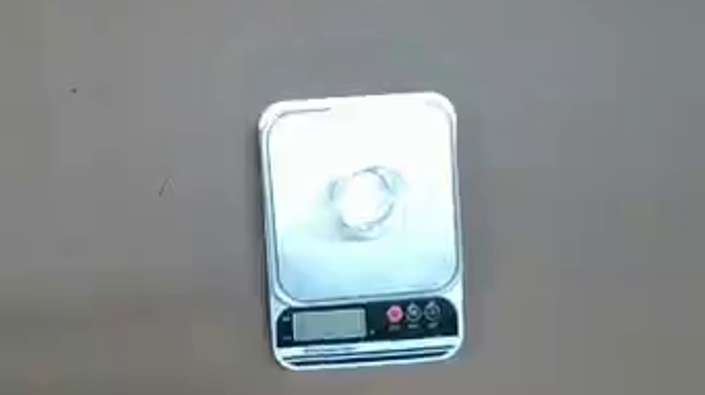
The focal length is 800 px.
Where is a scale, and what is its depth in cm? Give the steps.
Position in the image: (362, 209)
Edge pixels: (355, 98), (370, 364)
Size in the image = √((370 - 355)² + (364 - 98)²) = 266 px
Real size ≈ 20.2 cm
Distance = focal length × real size / size in the image = 800 × 20.2 / 266 = 60.8 cm
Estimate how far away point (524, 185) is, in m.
0.62
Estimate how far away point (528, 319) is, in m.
0.64
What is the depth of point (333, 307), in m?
0.61
